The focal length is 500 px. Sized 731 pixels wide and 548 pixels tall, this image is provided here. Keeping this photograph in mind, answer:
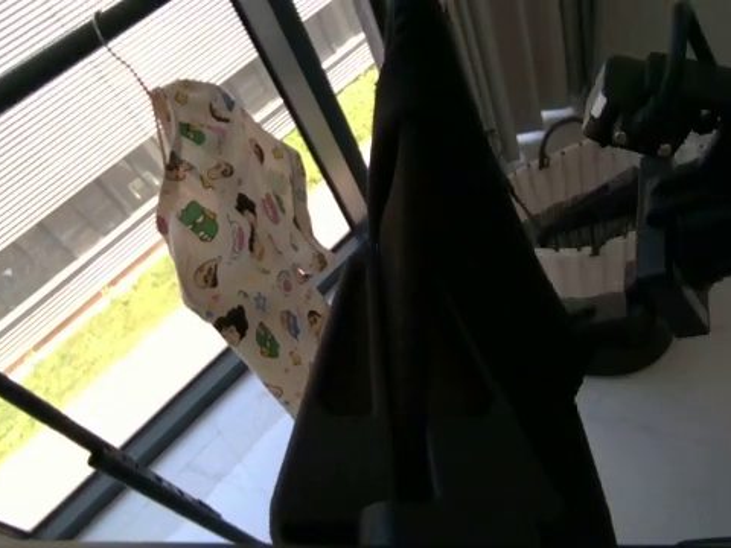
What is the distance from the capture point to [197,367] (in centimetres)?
115.5

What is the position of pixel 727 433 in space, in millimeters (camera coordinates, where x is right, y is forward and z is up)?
(765, 1082, -338)

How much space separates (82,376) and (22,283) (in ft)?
0.779

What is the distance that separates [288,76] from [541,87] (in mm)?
1046

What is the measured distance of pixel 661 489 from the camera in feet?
3.441

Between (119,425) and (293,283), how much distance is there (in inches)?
24.14

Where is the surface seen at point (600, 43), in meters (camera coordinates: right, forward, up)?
(0.836, 1.805, 0.824)

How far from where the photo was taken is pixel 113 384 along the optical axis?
1.033 metres

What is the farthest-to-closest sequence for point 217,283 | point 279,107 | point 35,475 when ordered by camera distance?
point 279,107
point 35,475
point 217,283

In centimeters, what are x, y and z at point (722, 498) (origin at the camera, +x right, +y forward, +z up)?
(70.5, 101.0, -44.6)

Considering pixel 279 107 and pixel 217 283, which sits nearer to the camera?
pixel 217 283

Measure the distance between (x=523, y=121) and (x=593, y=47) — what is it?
13.60 inches

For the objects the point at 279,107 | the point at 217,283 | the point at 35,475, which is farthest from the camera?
the point at 279,107

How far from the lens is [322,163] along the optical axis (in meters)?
1.603

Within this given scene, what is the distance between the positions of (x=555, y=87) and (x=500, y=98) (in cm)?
40.0

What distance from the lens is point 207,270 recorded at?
0.597 meters

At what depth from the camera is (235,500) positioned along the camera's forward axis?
3.299 ft

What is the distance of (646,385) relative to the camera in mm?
1195

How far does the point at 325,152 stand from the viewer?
5.124 feet

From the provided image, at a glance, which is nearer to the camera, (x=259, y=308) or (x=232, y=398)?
(x=259, y=308)

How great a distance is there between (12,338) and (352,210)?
112.4 centimetres

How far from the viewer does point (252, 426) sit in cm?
109.7
